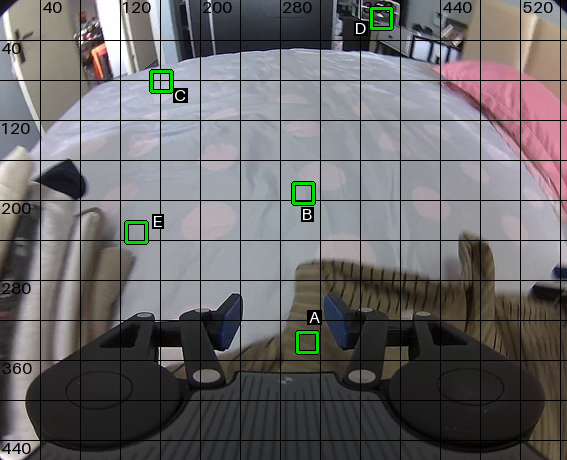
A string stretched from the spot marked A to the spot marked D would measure 244 cm.
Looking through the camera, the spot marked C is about 73 cm away.
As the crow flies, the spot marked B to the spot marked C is 75 cm.
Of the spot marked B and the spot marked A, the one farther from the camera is the spot marked B.
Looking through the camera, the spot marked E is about 32 cm away.
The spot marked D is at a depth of 153 cm.
